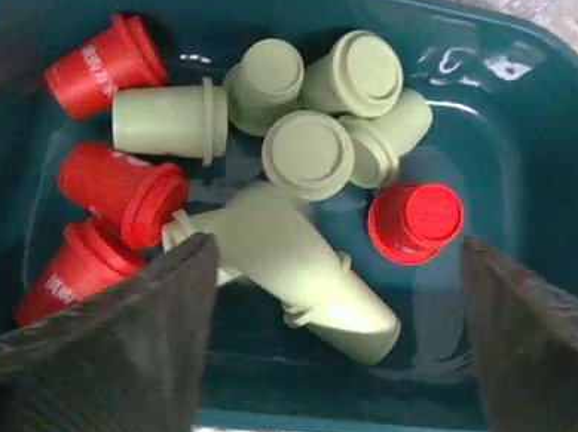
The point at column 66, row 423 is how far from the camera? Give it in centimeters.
7.2 centimeters

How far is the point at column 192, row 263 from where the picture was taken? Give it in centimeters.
12.5 centimeters

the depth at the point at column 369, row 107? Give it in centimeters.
23.7 centimeters

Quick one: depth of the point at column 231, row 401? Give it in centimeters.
19.7 centimeters

